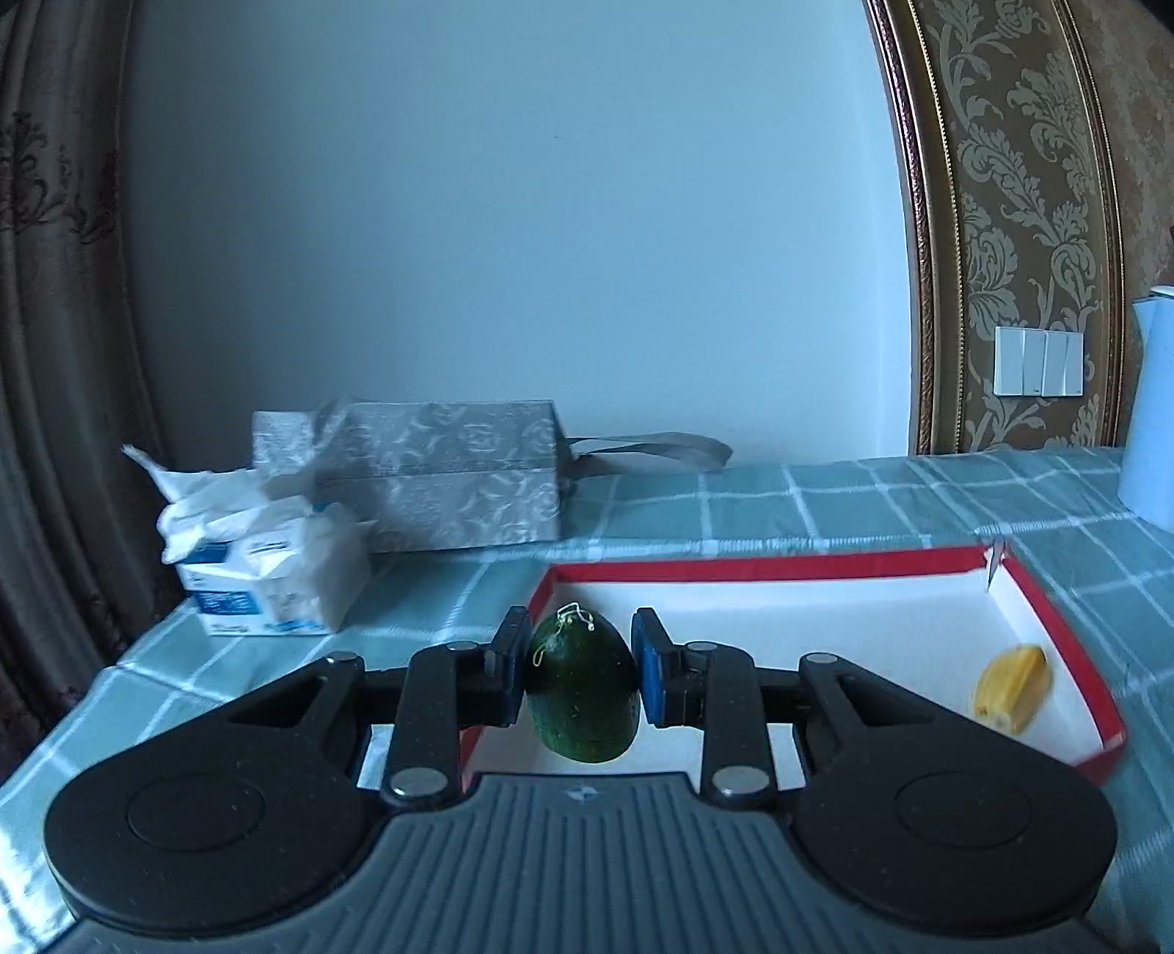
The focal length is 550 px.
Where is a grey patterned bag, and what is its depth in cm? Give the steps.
Position in the image: (438, 475)
Edges: (491, 403), (491, 544)
Apparent span = 544 - 403 = 141 px
Actual span ≈ 11.6 cm
Depth = focal length × actual span / apparent span = 550 × 11.6 / 141 = 45.2 cm
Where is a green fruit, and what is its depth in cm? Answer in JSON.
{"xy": [580, 667], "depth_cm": 12.1}
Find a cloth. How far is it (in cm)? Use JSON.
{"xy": [886, 505], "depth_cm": 45.1}
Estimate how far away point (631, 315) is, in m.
0.678
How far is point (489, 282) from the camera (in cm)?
68.7
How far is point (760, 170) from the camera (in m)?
0.581
